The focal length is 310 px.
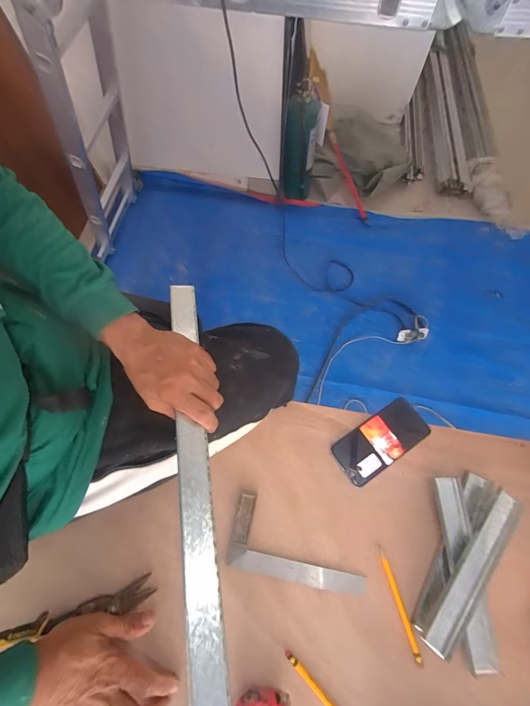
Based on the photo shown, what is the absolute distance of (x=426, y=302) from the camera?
4.278ft

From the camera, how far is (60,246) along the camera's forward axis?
37.1 centimetres

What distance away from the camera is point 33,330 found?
33.9 cm

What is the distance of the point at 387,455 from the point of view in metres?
0.491

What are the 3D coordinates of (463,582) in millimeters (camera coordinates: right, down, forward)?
(266, 307, 419)

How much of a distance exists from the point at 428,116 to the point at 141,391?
6.209 feet

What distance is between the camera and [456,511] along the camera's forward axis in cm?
45.8

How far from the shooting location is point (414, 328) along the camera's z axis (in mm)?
1246

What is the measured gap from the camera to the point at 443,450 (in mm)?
497

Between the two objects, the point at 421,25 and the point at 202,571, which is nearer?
the point at 202,571

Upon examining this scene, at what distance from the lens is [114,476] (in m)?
0.389

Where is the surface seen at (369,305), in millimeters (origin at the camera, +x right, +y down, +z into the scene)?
(444, -204, 1330)

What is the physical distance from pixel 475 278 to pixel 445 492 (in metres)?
1.173

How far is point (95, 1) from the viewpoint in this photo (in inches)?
34.85

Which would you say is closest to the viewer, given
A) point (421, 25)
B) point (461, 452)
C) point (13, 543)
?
point (13, 543)

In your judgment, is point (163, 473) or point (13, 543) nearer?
point (13, 543)

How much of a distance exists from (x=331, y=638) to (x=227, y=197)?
166.8 cm

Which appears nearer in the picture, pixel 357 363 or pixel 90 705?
pixel 90 705

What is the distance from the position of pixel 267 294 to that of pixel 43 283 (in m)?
1.064

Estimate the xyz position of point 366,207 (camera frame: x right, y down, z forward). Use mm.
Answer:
(496, -714, 1536)

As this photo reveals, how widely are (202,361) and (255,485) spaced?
219mm

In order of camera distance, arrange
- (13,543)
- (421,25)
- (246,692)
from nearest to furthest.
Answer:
(13,543)
(246,692)
(421,25)

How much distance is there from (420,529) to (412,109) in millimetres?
1948
